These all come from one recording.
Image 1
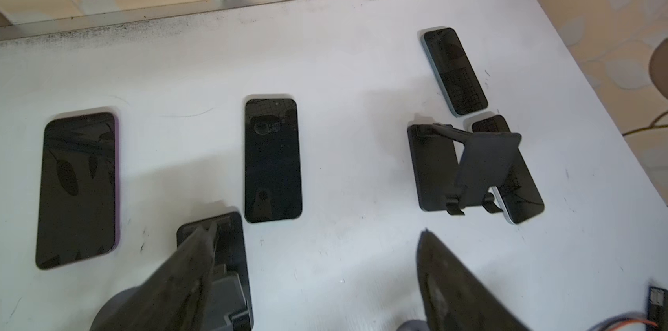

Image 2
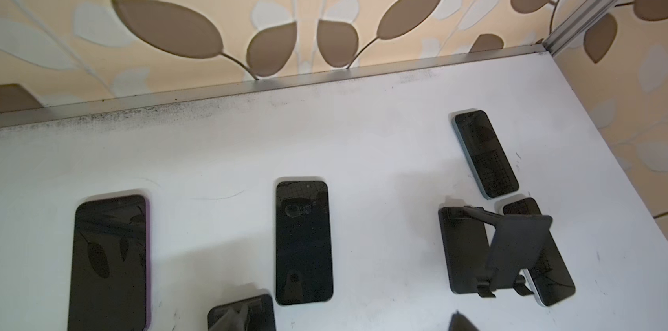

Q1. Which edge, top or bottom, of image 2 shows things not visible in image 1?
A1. Top.

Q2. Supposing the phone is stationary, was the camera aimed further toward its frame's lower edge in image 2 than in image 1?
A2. No.

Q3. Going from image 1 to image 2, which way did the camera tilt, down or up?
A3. Up.

